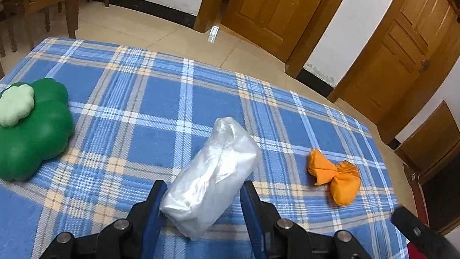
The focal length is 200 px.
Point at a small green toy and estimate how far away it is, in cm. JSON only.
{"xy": [30, 127], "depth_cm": 10.1}
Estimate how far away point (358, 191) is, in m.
0.187
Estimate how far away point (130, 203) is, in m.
0.121
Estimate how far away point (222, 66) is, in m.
1.359
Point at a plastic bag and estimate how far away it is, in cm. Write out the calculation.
Pixel: (203, 189)
Opposite edges: (189, 163), (235, 195)
Size in pixels = √((235 − 189)² + (195 − 163)²) = 56 px
Physical size ≈ 2.9 cm
Depth = focal length × physical size / size in pixels = 200 × 2.9 / 56 = 10.4 cm
